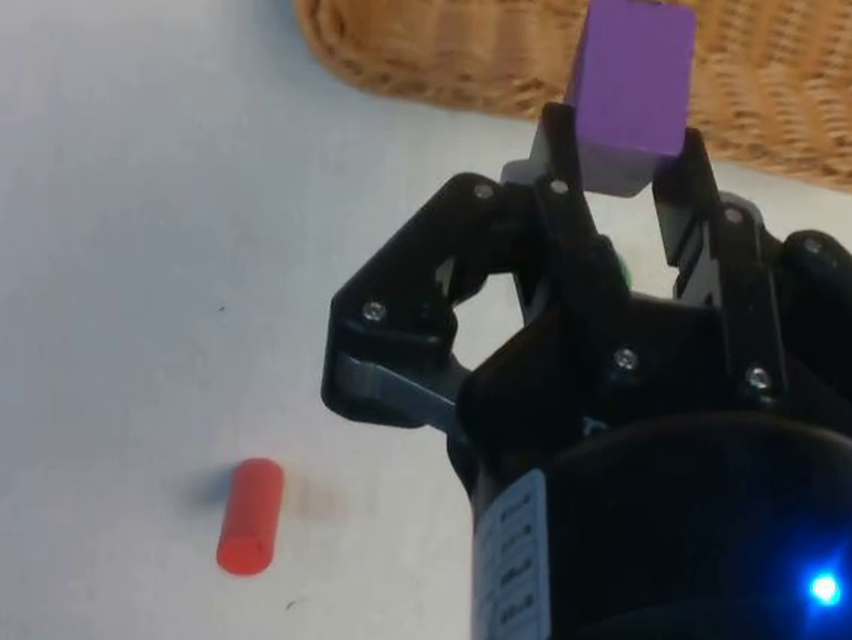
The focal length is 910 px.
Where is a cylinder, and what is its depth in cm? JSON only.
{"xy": [249, 517], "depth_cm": 48.2}
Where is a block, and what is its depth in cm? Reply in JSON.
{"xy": [632, 73], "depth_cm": 21.7}
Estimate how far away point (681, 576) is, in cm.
10.3
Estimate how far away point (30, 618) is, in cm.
56.3
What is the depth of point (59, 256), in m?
0.44
